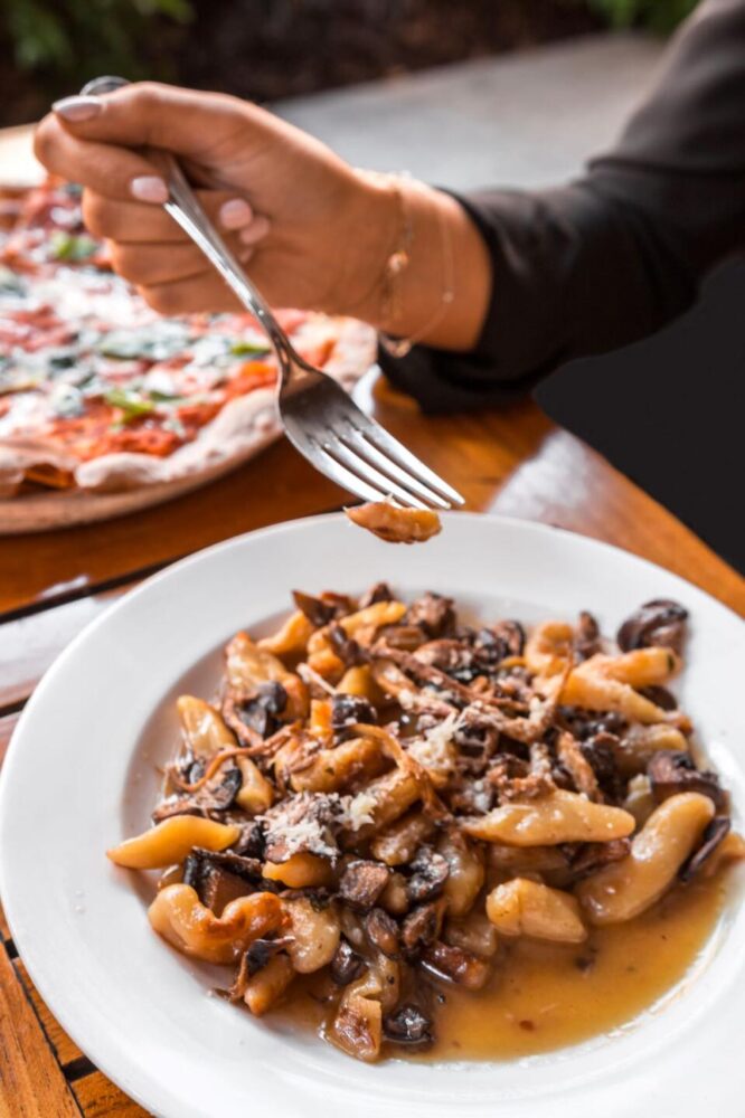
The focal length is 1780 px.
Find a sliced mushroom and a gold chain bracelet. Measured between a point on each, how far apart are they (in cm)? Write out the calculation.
Sliced mushroom: at (654, 626), depth ≈ 52.5 cm
Gold chain bracelet: at (401, 267), depth ≈ 65.1 cm
Gap in the image plane ≈ 14.6 cm
Depth gap = 65.1 − 52.5 = 12.6 cm
Straight-line distance = √(gap in the image plane² + depth gap²) = √(14.6² + 12.6²) = 19.3 cm
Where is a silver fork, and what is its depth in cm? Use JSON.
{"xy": [305, 382], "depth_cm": 53.4}
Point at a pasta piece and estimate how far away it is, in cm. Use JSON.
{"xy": [550, 822], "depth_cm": 46.9}
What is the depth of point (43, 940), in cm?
43.0
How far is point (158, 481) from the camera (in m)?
0.595
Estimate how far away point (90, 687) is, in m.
0.499
